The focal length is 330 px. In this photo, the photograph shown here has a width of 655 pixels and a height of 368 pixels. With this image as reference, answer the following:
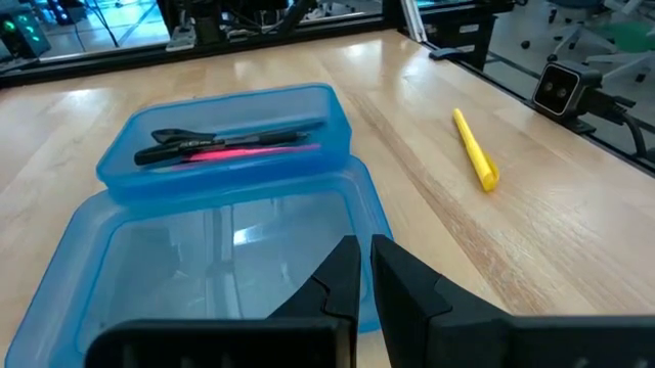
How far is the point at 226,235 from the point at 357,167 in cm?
12.4

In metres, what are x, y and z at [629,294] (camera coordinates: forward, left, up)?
(0.191, -0.174, -0.063)

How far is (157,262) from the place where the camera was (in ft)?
0.764

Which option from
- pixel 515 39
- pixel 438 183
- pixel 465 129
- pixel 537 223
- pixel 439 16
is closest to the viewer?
pixel 537 223

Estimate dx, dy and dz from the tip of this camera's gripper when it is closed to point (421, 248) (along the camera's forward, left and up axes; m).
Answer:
(0.117, -0.052, -0.023)

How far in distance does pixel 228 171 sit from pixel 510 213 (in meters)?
0.219

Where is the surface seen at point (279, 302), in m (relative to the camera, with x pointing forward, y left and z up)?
(0.202, 0.031, -0.070)

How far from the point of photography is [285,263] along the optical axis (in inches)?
8.83

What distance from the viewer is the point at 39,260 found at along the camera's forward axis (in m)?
0.243

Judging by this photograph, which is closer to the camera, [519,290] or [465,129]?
[519,290]

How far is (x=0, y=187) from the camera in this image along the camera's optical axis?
1.048ft

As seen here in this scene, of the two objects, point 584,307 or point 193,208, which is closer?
point 584,307

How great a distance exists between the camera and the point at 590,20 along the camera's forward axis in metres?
2.387

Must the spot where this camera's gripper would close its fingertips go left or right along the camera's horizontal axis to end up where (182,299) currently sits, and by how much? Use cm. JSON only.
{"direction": "left", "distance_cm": 10.4}

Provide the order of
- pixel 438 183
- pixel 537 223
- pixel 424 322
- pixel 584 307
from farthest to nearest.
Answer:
pixel 438 183, pixel 537 223, pixel 584 307, pixel 424 322

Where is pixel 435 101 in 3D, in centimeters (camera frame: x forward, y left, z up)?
(39.3, -12.5, 10.1)

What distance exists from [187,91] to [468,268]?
437 mm

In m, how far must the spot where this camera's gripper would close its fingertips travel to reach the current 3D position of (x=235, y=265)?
0.142

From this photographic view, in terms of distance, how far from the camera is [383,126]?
35.7 centimetres

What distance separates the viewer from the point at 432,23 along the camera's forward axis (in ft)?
2.108

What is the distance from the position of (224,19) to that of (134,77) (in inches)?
7.62

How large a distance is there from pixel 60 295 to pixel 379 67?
446mm

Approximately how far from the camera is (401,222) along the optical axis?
9.74 inches

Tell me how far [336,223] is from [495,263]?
11.1cm

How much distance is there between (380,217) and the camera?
0.247 m

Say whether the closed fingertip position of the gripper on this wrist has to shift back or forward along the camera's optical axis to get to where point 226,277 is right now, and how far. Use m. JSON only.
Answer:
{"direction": "forward", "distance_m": 0.109}

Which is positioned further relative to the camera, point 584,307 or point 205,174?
point 205,174
